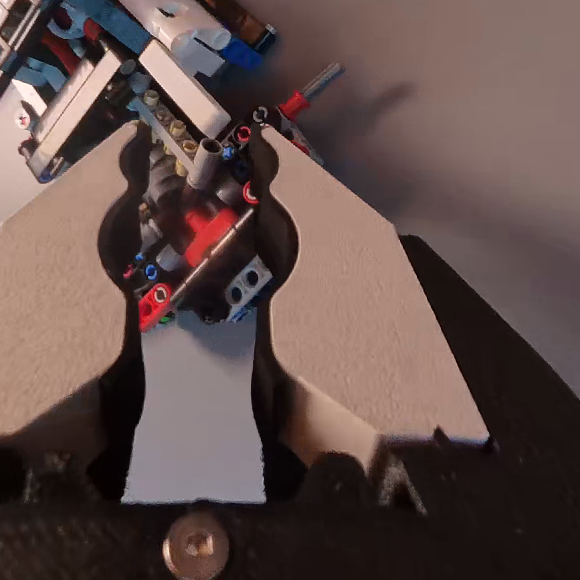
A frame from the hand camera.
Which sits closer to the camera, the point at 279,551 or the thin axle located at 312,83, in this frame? the point at 279,551
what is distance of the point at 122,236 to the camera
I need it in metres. approx. 0.097 m
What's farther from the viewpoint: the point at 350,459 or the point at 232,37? the point at 232,37
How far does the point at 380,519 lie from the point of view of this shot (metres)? approx. 0.060 m
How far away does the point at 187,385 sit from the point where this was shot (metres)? approx. 0.210 m
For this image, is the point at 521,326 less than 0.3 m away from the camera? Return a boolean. true
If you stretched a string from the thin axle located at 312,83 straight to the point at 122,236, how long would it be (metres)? approx. 0.103 m
